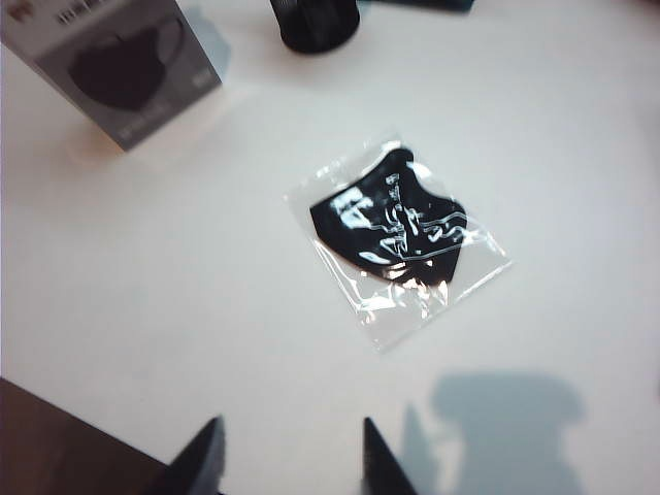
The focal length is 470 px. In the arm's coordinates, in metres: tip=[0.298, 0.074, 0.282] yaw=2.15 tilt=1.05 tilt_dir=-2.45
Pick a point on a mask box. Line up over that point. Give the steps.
Mask box: at (127, 61)
Where the gripper would land: (395, 475)
Error right in the picture: about -0.210 m
Error up in the picture: about 0.315 m
Picture right, in the arm's axes = (cos(yaw), sin(yaw)) = (cos(2.15), sin(2.15)) = (-0.547, 0.837)
Picture up, in the arm's axes = (-sin(yaw), cos(yaw)) = (-0.837, -0.547)
Move = error right * picture right + error up * picture up = -0.210 * (-0.547, 0.837) + 0.315 * (-0.837, -0.547) = (-0.149, -0.348) m
Target = tip + move = (0.298, 0.074) + (-0.149, -0.348) = (0.149, -0.274) m
Distance to move = sqrt((-0.149)^2 + (-0.348)^2) = 0.379 m
Already lined up (within 0.02 m)? 0.379 >= 0.02, so no
